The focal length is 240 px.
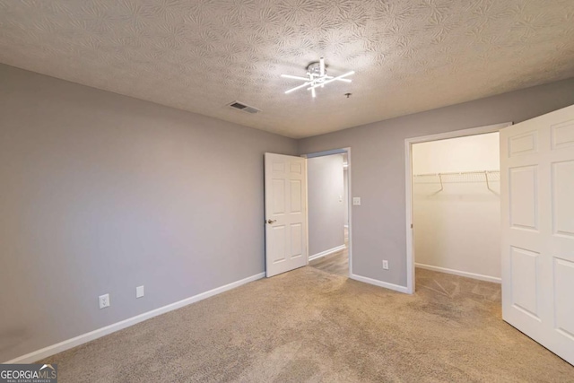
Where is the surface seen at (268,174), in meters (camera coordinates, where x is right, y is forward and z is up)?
(-0.30, 3.82, 0.28)

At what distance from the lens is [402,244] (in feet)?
10.4

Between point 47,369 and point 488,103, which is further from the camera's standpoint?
point 488,103

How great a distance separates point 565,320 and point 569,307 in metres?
0.11

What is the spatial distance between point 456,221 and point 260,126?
137 inches

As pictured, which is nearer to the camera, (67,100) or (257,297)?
(67,100)

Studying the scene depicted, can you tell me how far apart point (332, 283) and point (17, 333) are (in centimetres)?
325

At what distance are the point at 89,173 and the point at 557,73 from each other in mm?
4365

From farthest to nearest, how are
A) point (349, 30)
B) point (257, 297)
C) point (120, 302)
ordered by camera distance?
point (257, 297) > point (120, 302) > point (349, 30)

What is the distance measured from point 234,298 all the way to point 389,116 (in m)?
3.16

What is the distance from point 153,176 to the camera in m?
2.65

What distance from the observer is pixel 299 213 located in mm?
4281

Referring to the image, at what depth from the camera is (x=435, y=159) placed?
4.03 metres

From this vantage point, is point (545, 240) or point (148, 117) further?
point (148, 117)

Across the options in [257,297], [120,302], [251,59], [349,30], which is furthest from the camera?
[257,297]

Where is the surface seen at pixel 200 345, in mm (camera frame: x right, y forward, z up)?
(-770, 2094, -1373)

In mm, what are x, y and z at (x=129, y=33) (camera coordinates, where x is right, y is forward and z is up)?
(-1011, 1511, 1014)

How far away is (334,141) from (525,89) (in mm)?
2240

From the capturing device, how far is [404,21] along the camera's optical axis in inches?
55.9

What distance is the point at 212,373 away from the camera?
5.80 feet

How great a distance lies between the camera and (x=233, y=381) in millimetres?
1683

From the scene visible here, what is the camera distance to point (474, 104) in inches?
105

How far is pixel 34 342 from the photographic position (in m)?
1.93
